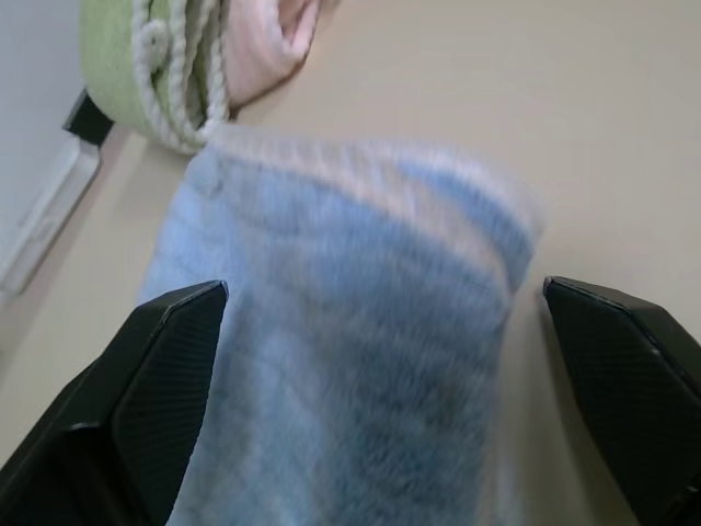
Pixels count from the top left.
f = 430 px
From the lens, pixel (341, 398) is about 83 mm away.
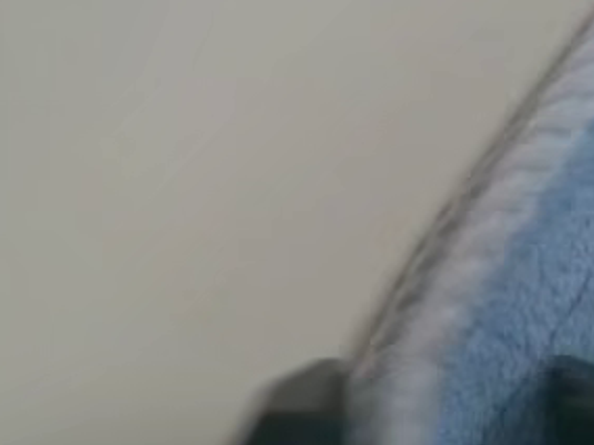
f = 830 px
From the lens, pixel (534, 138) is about 106 mm away.
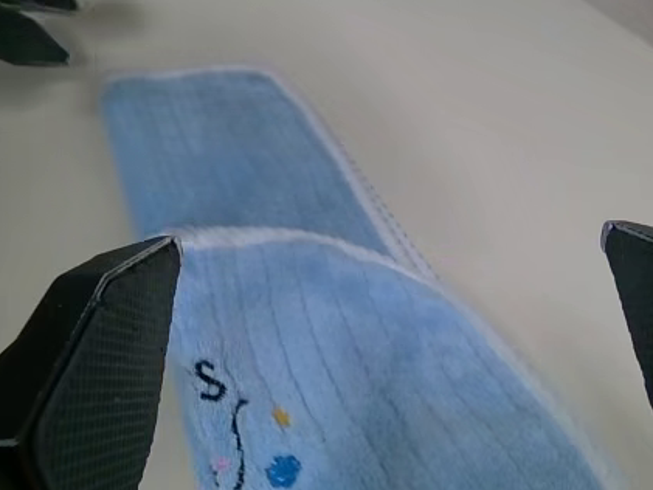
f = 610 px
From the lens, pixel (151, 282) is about 89 mm away.
